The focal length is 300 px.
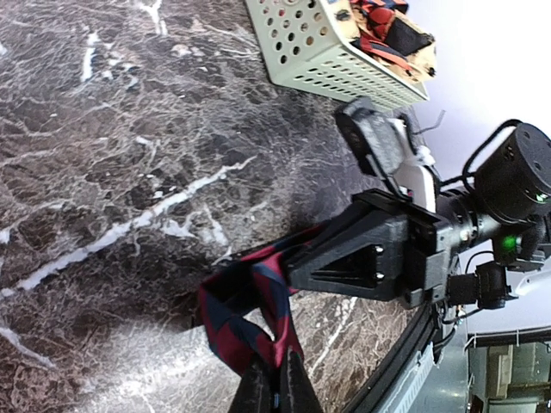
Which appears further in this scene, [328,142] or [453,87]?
[453,87]

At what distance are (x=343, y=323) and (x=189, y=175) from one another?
7.55 inches

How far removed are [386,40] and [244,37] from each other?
17.9 cm

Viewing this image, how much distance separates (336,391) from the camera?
22.9 centimetres

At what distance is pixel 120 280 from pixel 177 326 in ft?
0.135

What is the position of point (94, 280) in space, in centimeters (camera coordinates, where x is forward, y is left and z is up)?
(12.5, 8.5, -3.6)

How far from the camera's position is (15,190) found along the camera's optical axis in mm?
104

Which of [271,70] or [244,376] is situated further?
[271,70]

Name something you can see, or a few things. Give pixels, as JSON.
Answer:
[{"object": "tie", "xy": [234, 320]}]

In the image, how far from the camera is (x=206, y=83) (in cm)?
20.0

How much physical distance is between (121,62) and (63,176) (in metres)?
0.083

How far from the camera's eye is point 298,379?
0.071 metres

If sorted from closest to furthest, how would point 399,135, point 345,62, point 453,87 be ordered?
point 399,135 < point 345,62 < point 453,87

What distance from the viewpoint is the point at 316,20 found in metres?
0.201

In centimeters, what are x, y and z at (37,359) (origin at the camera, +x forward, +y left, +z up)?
(9.5, 10.6, -7.0)

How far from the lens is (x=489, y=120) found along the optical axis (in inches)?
22.32

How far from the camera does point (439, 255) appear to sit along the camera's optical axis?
0.165m

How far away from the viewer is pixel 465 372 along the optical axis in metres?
0.600
